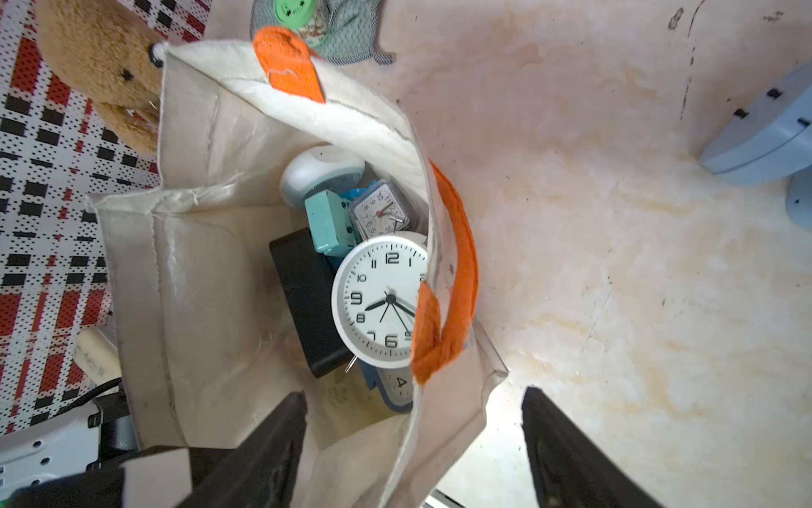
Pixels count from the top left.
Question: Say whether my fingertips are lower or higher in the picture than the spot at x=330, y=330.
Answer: Lower

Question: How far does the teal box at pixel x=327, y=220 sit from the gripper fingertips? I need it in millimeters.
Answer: 246 millimeters

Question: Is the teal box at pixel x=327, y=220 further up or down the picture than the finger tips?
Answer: Up

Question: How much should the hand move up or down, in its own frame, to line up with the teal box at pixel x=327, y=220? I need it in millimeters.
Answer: Down 23 millimeters

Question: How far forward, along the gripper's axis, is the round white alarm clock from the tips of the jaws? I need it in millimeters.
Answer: 139 millimeters

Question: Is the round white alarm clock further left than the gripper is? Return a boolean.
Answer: True

